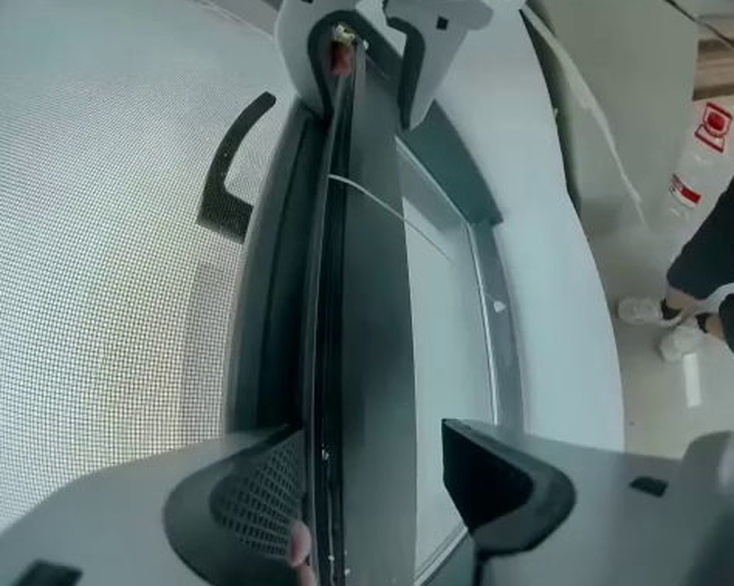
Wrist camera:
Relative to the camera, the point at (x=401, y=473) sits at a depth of 11 cm.
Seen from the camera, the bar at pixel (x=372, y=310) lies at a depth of 12 cm.
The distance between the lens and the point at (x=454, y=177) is 61 cm.
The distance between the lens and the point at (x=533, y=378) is 56 cm.
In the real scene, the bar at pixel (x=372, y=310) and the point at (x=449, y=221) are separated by 67 cm, point to point.
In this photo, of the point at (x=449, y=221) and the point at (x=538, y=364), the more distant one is the point at (x=449, y=221).
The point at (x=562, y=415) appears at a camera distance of 47 cm.
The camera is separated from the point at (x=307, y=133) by 13 cm.
